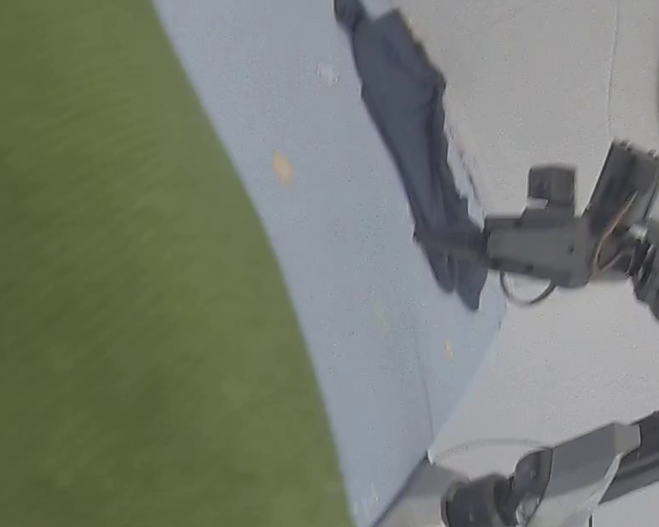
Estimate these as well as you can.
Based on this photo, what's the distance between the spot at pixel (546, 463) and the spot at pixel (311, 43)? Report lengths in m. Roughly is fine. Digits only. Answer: 0.64
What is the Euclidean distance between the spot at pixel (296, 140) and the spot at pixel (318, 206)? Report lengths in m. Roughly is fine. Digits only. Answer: 0.09
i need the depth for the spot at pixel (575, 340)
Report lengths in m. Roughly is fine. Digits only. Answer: 1.08
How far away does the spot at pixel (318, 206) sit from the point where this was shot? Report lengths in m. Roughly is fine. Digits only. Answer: 0.54
